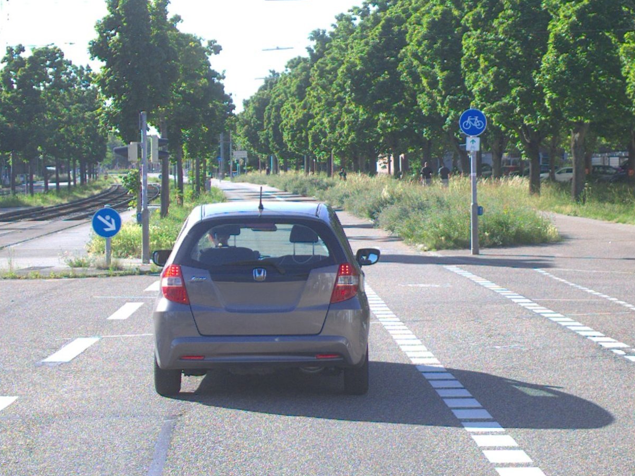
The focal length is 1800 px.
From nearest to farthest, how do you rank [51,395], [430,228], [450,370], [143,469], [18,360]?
1. [143,469]
2. [51,395]
3. [450,370]
4. [18,360]
5. [430,228]

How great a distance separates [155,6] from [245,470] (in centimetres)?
3439

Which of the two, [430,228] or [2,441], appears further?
[430,228]

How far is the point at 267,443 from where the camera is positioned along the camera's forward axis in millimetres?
11597

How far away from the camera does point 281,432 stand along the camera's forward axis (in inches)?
482

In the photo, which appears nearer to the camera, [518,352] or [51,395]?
[51,395]

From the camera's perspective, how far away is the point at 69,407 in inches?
537

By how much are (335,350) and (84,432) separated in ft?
6.44

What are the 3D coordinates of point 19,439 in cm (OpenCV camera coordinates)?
(-197, 132, 1191)

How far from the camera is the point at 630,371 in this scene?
53.6 ft

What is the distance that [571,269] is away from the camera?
35.2 m

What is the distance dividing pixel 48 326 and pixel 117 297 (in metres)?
5.15

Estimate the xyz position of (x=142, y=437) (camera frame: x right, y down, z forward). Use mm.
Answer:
(-1152, 1306, 11845)

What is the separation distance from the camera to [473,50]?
7460 centimetres

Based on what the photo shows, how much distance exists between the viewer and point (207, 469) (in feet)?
34.3

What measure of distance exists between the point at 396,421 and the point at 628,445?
1.74 meters

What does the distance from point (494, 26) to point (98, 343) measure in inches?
1880

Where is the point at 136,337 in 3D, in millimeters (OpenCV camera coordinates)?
(-2059, 1118, 20458)

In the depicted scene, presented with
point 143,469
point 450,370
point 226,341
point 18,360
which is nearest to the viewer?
point 143,469

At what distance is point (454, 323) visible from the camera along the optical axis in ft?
71.5

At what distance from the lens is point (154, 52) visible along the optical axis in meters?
44.2

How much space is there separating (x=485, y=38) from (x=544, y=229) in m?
26.6

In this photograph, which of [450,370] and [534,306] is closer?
[450,370]
